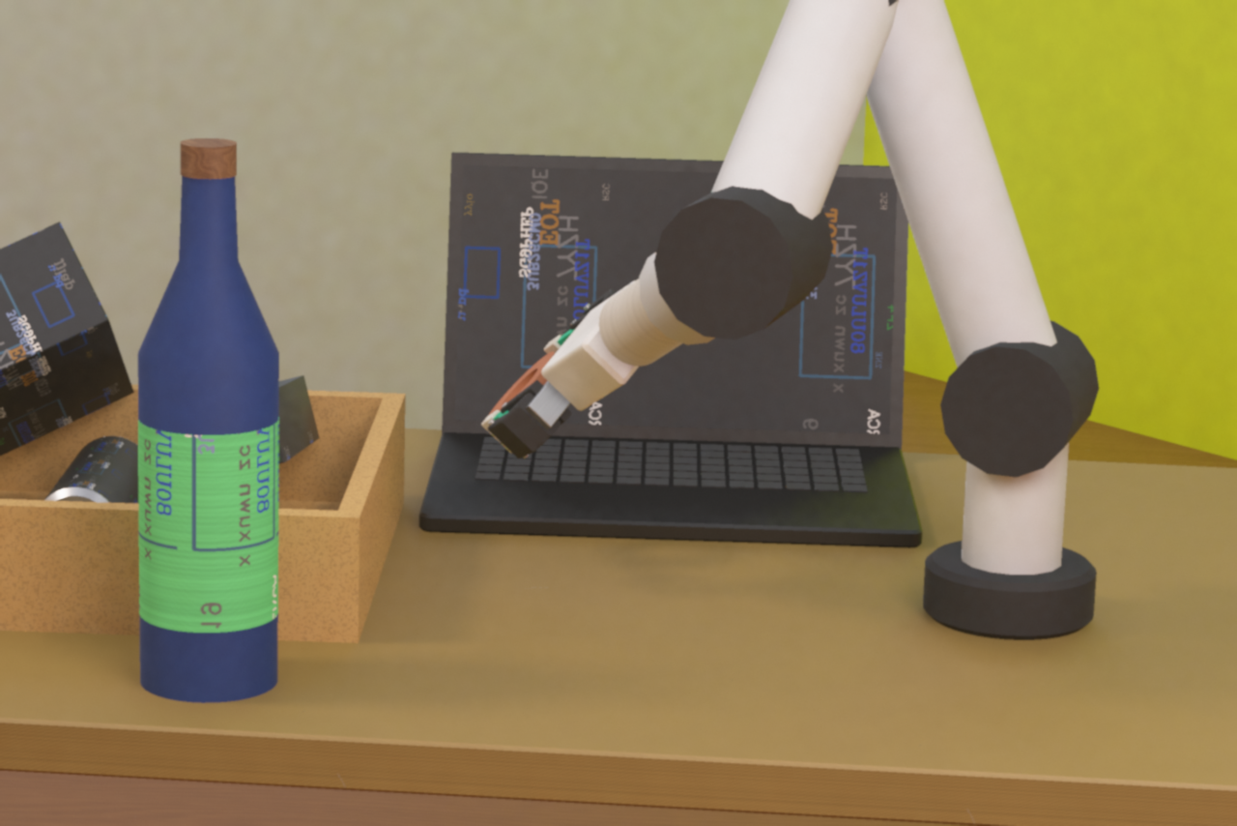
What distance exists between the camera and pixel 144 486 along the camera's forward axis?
1.76m

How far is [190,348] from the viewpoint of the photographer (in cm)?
173.3

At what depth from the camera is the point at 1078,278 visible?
18.109ft

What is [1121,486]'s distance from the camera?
89.35 inches

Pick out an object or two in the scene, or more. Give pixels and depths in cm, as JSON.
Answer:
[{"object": "bottle", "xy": [208, 459], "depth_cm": 174.3}]

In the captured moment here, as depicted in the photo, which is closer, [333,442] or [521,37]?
[333,442]

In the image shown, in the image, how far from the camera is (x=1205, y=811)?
5.578 ft

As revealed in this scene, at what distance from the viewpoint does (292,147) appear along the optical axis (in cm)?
504.2

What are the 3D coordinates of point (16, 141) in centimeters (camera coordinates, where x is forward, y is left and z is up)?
(472.1, 86.9, 39.1)

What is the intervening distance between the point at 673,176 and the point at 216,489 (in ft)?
2.16

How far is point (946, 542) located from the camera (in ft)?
6.97

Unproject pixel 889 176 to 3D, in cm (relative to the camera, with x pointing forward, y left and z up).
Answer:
(231.7, -19.2, 16.7)

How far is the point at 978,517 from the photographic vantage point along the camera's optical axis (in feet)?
6.36

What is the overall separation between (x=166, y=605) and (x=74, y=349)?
0.29m

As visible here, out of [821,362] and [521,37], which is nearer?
[821,362]

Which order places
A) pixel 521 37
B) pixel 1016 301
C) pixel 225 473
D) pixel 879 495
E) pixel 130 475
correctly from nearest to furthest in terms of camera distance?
1. pixel 225 473
2. pixel 1016 301
3. pixel 130 475
4. pixel 879 495
5. pixel 521 37

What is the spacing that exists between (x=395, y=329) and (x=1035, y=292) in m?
3.38

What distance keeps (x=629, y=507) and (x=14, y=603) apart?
1.442 feet
